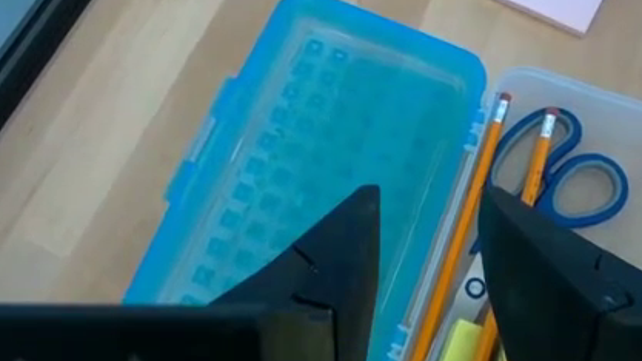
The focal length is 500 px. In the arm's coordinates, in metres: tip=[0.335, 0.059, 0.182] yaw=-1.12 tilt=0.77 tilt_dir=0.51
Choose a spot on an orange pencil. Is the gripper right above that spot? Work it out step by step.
Orange pencil: pixel (438, 301)
Going straight down, the gripper lands at: (426, 294)
Offset right in the image ≈ 0.006 m
Offset up in the image ≈ -0.004 m
Image right, in the arm's axes = (cos(yaw), sin(yaw)) = (cos(-1.12), sin(-1.12)) = (0.436, -0.900)
Image up, in the arm's axes = (-sin(yaw), cos(yaw)) = (0.900, 0.436)
Move = offset right × image right + offset up × image up = 0.006 × (0.436, -0.900) + (-0.004) × (0.900, 0.436) = (-0.001, -0.007) m
Goal = tip + move = (0.335, 0.059) + (-0.001, -0.007) = (0.334, 0.052) m
Distance to move = √((-0.001)² + (-0.007)²) = 0.007 m
Lined up (within 0.02 m)? 0.007 < 0.02, so yes
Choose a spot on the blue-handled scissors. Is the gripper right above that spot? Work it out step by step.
Blue-handled scissors: pixel (564, 165)
Going straight down, the gripper lands at: (426, 294)
Offset right in the image ≈ 0.083 m
Offset up in the image ≈ 0.070 m
Image right, in the arm's axes = (cos(yaw), sin(yaw)) = (cos(-1.12), sin(-1.12)) = (0.436, -0.900)
Image up, in the arm's axes = (-sin(yaw), cos(yaw)) = (0.900, 0.436)
Move = offset right × image right + offset up × image up = 0.083 × (0.436, -0.900) + 0.070 × (0.900, 0.436) = (0.099, -0.044) m
Goal = tip + move = (0.335, 0.059) + (0.099, -0.044) = (0.434, 0.015) m
Distance to move = √(0.099² + (-0.044)²) = 0.108 m
Lined up (within 0.02 m)? 0.108 ≥ 0.02, so no
